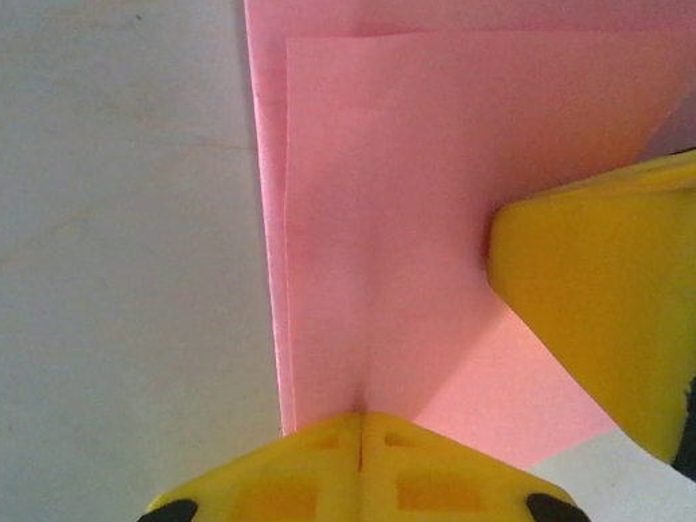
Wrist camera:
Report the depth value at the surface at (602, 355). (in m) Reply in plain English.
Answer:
Roughly 0.073 meters.
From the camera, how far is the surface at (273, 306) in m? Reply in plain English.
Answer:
Roughly 0.078 meters from the viewpoint.
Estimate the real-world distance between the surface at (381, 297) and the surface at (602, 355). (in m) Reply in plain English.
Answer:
Just about 0.033 meters.
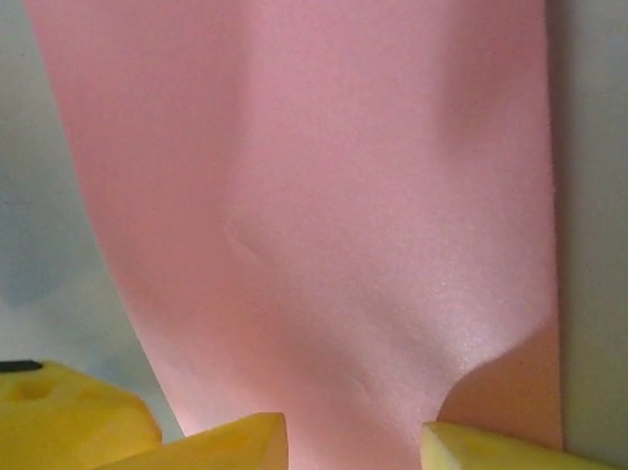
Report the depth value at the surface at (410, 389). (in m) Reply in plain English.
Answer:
Roughly 0.088 meters.
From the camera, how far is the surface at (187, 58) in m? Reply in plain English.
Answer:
Roughly 0.086 meters from the viewpoint.
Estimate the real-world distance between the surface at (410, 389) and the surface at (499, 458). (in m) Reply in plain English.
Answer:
Just about 0.019 meters.
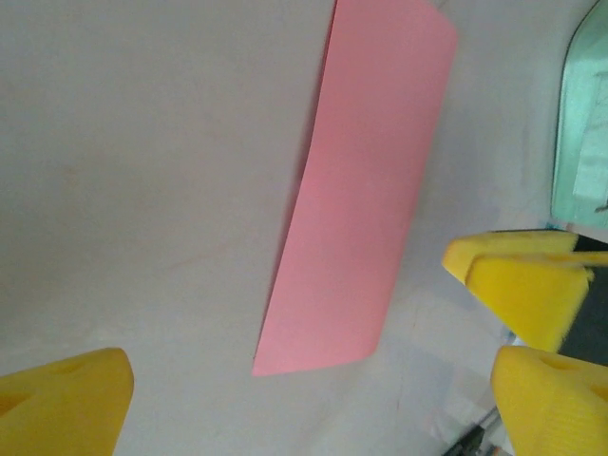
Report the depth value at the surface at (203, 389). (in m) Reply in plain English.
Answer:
Roughly 0.157 meters.
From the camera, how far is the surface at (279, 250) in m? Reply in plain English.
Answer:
Roughly 0.167 meters from the viewpoint.
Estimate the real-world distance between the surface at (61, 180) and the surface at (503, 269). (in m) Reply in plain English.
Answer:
Just about 0.149 meters.
